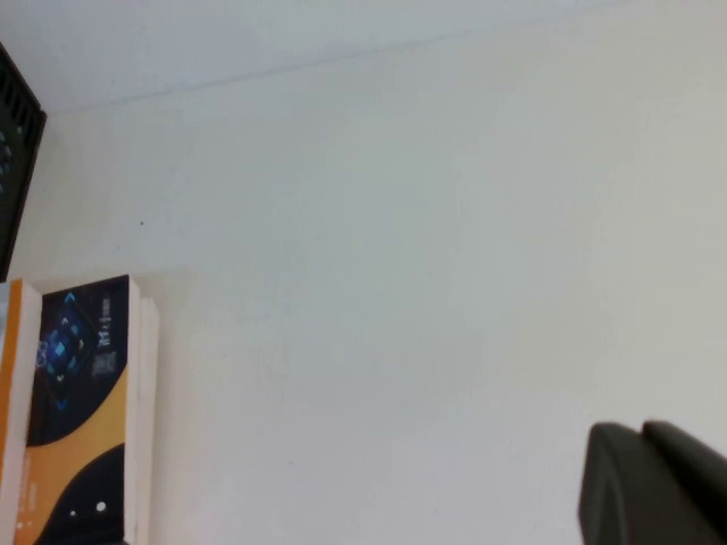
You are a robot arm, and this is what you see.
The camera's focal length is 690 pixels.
Depth estimate for the point at (31,279), please. [centimeters]
Answer:
52.2
At what distance from the camera does the point at (695,166) appear (centimeters)?
Answer:
49.5
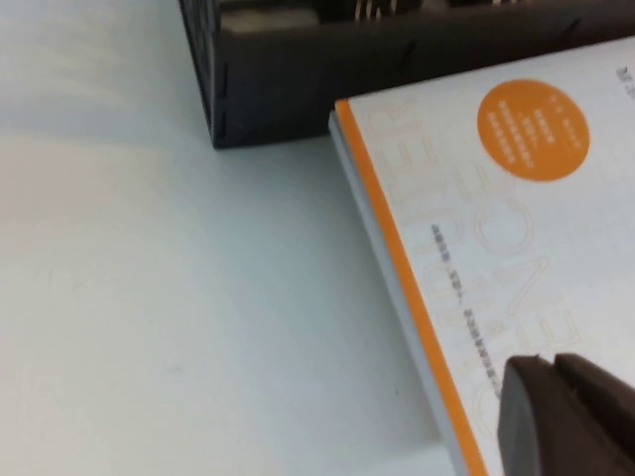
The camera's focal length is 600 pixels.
Depth estimate for the point at (607,249), please. [centimeters]
Answer:
25.4
At what distance from the camera does the point at (31,102) appear (centimeters)?
Answer:
33.3
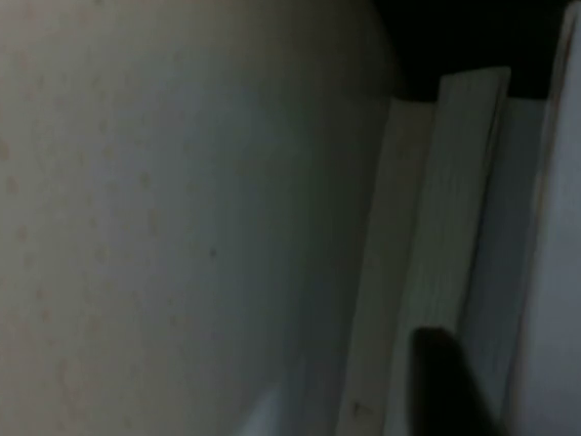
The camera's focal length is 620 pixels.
Depth estimate for the point at (374,228), please. [centimeters]
Answer:
17.5
At what distance from the camera does the point at (363,365) appear (centimeters)?
Answer:
17.3
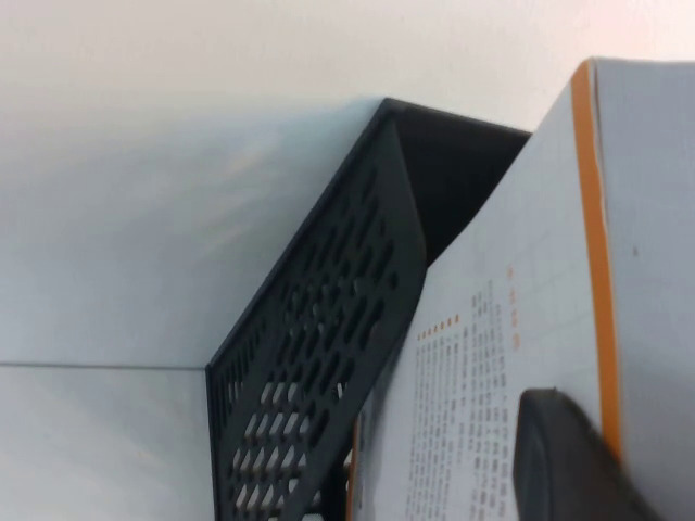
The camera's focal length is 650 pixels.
Depth estimate for the point at (172,316), please. [centimeters]
Answer:
42.2
At what distance from the camera does the point at (262,51) appear (centimeters)?
Answer:
25.7
